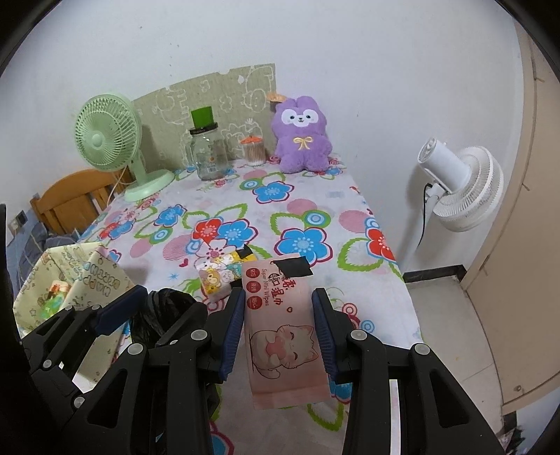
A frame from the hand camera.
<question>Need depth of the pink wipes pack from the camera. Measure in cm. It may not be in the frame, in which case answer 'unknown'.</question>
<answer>11.2 cm</answer>
